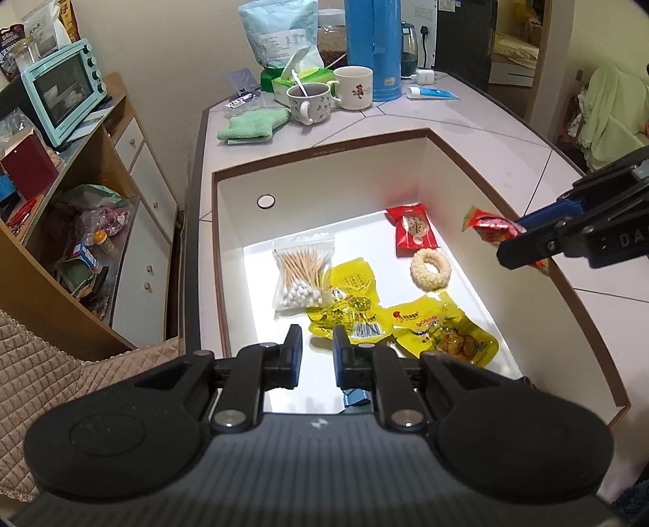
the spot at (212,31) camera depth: 34.3 in
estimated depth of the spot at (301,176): 12.4 in
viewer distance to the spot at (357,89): 21.4 in
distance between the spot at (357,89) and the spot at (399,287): 17.2 in
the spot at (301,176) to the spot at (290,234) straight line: 3.4 in
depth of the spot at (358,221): 15.0 in
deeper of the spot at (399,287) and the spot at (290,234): the spot at (290,234)
